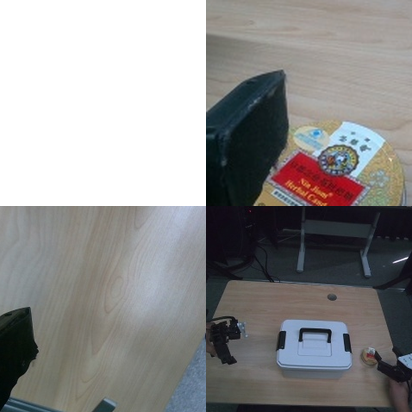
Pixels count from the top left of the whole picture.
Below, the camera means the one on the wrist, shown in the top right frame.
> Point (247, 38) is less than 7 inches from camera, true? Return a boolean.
false
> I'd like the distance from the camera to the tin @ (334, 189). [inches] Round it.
5 inches
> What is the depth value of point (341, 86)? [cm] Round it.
23 centimetres
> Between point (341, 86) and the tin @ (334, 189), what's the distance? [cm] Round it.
11 centimetres
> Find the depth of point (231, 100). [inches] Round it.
3 inches
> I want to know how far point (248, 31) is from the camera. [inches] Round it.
12 inches
